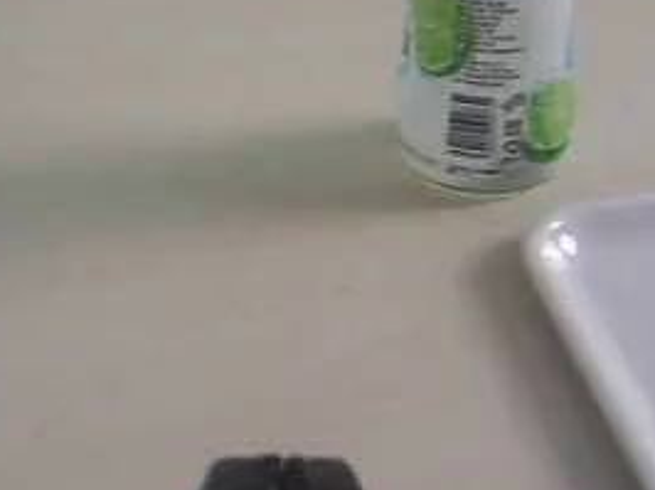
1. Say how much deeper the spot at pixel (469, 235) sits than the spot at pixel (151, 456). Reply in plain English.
I'd say 81 mm.
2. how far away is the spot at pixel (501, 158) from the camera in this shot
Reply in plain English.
That's 441 mm.
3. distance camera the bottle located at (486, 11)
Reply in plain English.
The camera is 407 mm from the bottle located at (486, 11).
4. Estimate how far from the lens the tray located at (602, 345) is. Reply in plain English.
Around 374 mm.
